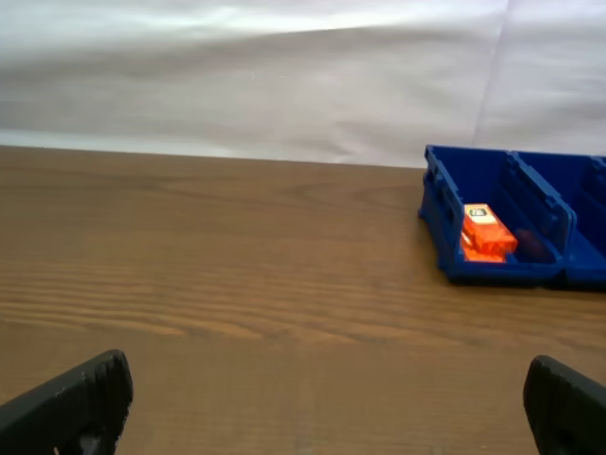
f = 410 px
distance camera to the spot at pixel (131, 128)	61.0 cm.
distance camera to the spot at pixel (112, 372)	9.5 cm.
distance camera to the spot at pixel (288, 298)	36.2 cm.
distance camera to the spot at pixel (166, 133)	61.0 cm.
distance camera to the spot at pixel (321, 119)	58.0 cm.
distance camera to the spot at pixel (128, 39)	54.5 cm.
